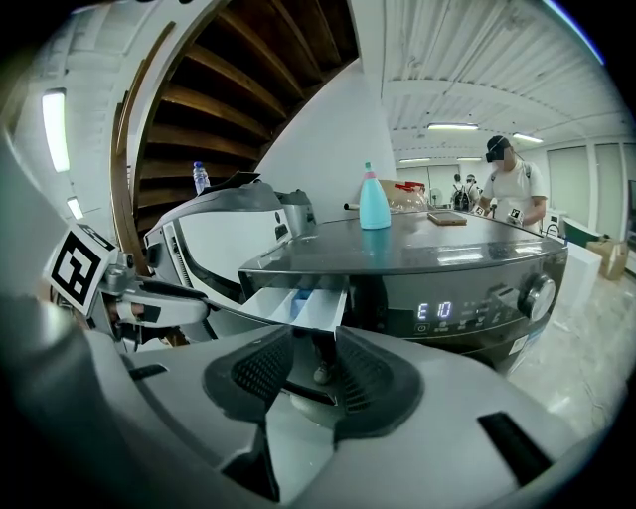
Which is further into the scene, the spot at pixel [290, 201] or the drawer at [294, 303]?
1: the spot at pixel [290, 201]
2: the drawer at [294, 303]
1: the spot at pixel [290, 201]

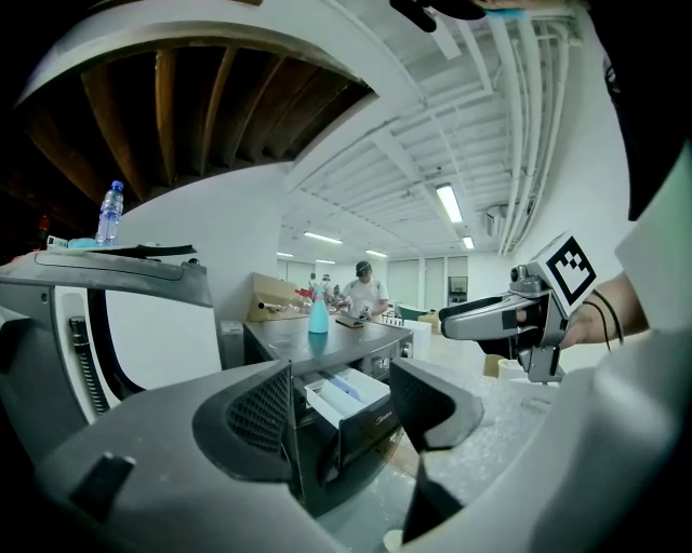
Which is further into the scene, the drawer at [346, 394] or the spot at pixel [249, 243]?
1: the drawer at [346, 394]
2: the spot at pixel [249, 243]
2: the spot at pixel [249, 243]

